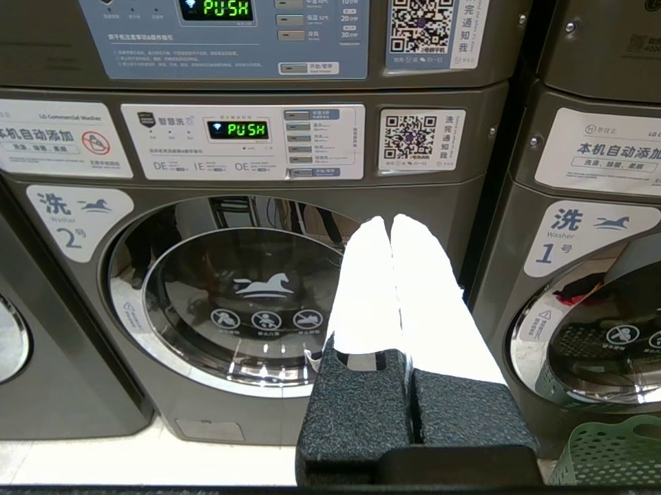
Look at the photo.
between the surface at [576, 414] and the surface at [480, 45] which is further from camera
surface at [576, 414]
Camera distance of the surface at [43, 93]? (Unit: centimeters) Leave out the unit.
52.5
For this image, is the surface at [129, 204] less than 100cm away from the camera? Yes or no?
yes
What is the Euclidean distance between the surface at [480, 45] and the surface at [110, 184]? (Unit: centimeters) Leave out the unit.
49.2
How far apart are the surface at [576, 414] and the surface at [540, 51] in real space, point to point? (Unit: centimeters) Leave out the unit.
78.4
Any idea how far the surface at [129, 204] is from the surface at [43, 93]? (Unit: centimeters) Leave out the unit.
16.6
